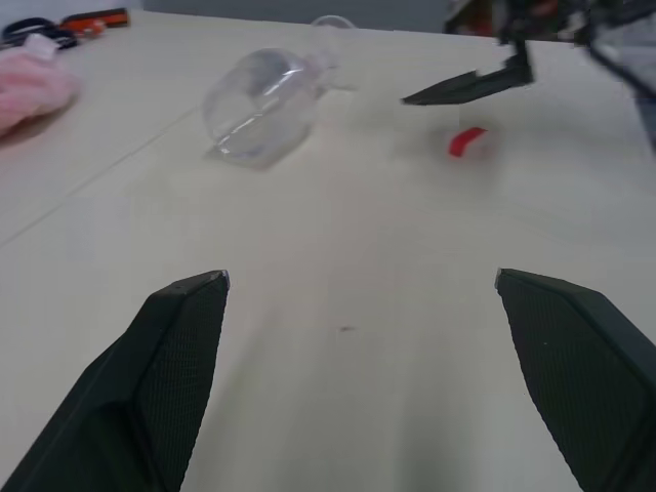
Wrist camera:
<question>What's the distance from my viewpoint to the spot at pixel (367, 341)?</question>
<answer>It's 19.0 cm away.</answer>
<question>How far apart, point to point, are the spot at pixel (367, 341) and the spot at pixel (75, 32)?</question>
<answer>Approximately 63.1 cm.</answer>
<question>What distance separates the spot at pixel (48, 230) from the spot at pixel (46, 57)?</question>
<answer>They're about 23.2 cm apart.</answer>
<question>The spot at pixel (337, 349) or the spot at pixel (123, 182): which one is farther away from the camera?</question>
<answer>The spot at pixel (123, 182).</answer>
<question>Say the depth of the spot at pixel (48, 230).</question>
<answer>Maybe 25.3 cm.</answer>
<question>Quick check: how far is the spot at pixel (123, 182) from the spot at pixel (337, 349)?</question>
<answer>About 20.7 cm.</answer>
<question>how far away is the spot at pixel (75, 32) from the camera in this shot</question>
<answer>Estimated at 56.1 cm.</answer>
